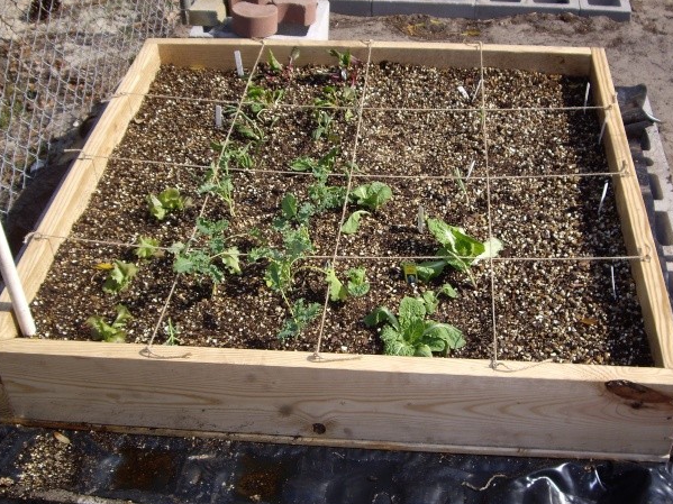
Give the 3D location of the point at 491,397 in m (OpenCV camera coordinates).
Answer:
(0.46, 0.44, 2.41)

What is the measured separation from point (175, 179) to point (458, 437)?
157cm

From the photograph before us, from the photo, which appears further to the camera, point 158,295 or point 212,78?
point 212,78

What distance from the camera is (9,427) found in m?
2.67

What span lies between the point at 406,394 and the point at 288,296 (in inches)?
23.5

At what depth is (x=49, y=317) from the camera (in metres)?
2.73

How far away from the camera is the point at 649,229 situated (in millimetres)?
2878

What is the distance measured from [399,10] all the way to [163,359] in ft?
11.5

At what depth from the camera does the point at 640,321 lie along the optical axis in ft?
8.79

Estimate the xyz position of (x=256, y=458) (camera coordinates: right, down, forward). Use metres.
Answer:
(-0.25, 0.65, 2.57)

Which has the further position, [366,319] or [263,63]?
[263,63]

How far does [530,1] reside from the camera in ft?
17.3

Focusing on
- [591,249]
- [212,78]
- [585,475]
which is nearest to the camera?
[585,475]

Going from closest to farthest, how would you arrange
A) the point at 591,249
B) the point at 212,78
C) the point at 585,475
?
1. the point at 585,475
2. the point at 591,249
3. the point at 212,78

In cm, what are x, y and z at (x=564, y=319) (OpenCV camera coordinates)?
(76, 23, 271)

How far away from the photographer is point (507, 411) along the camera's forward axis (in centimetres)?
245

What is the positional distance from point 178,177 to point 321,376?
129 centimetres

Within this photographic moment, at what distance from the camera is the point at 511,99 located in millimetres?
3730

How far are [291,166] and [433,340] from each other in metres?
1.08

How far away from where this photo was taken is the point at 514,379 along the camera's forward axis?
235cm

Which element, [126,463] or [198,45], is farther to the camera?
[198,45]

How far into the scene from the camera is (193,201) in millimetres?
3223

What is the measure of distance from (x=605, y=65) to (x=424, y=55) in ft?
2.76
